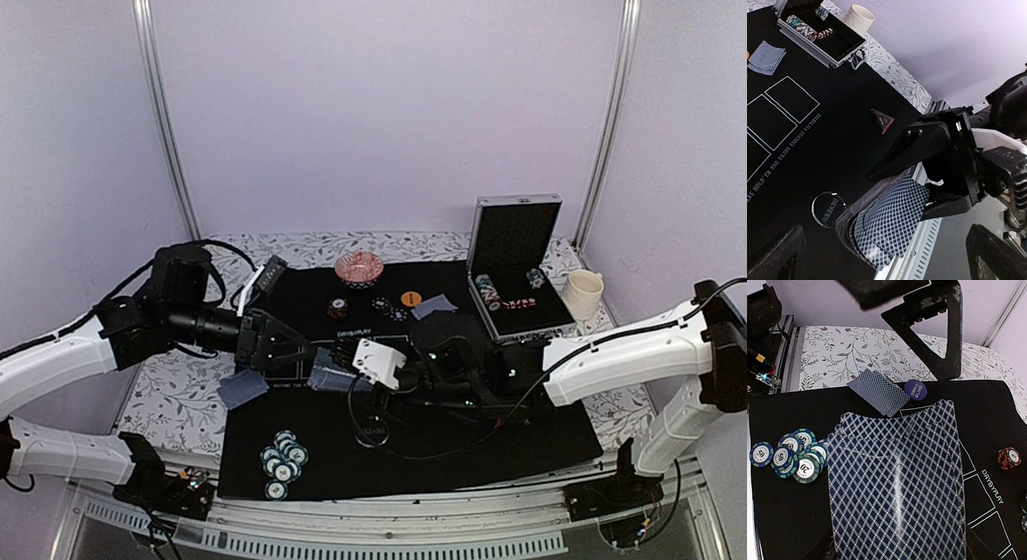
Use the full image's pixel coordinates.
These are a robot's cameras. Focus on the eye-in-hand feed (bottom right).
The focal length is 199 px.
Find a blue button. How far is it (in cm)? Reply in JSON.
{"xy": [914, 390], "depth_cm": 38.1}
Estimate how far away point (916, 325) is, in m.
0.612
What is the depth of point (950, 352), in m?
0.121
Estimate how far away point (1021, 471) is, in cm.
35.5
